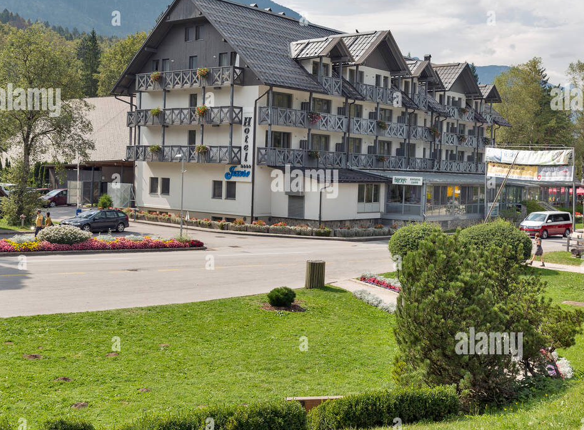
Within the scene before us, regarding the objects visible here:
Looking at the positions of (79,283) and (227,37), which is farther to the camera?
(227,37)

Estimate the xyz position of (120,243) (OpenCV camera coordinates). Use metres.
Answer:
(-7.91, 1.32, 28.97)

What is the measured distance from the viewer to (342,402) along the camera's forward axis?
909 cm

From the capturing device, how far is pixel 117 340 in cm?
1404

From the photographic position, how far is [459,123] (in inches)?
2641

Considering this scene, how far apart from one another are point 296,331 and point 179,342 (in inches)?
130

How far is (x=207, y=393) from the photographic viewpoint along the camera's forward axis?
11516 millimetres

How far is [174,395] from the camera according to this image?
1129cm

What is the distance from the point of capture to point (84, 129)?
45.0m

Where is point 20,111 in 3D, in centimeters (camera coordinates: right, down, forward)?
(-1805, -692, 4192)

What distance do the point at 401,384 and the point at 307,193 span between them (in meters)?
32.1

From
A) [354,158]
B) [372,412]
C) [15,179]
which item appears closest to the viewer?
[372,412]

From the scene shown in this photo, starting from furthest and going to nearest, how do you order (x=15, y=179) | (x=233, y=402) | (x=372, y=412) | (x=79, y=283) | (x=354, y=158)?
(x=354, y=158)
(x=15, y=179)
(x=79, y=283)
(x=233, y=402)
(x=372, y=412)

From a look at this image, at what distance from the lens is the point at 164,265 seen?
25.4 m

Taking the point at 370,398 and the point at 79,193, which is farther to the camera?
the point at 79,193

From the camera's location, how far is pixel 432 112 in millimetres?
60546

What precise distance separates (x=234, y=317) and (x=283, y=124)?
27.0m

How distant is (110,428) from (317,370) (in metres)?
5.21

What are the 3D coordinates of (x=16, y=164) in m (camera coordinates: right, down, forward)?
(-17.29, -3.19, 39.56)

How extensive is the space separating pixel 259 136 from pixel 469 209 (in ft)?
66.9

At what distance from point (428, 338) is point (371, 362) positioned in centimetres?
441

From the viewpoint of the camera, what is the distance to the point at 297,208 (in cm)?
4247

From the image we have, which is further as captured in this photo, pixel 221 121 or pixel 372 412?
pixel 221 121
